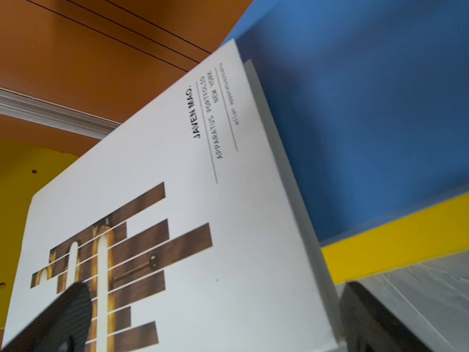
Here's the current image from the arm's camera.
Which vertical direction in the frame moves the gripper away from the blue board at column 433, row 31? down
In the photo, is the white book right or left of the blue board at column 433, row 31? left
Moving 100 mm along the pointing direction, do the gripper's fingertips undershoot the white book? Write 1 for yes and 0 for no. 0
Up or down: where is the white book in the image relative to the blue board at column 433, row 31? down
